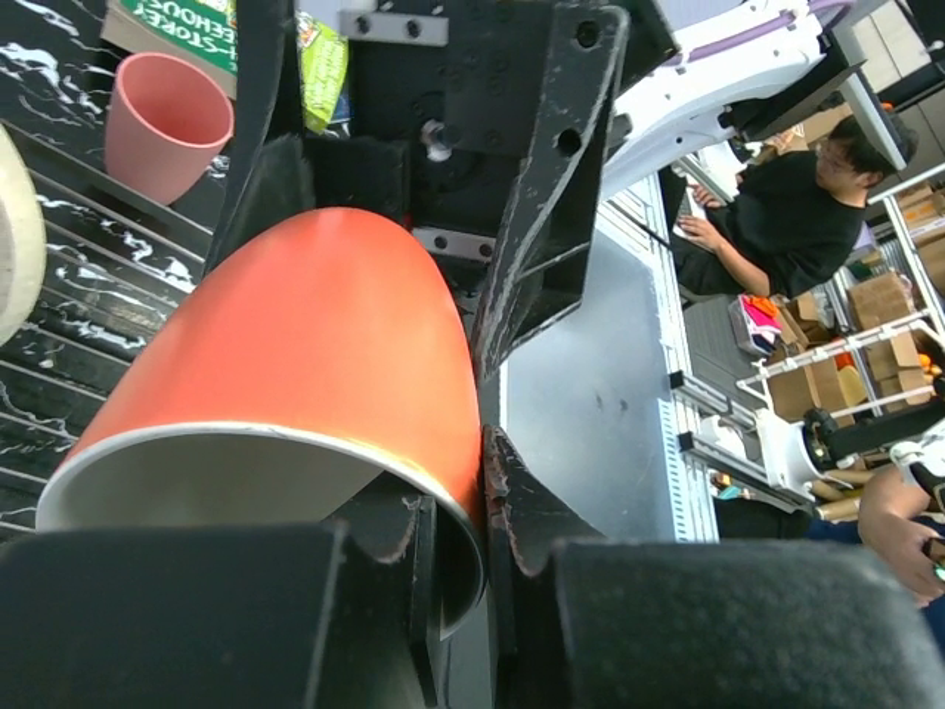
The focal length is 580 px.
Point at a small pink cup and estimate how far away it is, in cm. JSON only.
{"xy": [149, 129], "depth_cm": 39.1}
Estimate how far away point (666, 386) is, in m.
0.95
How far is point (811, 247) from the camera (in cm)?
175.1
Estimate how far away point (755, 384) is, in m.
3.06
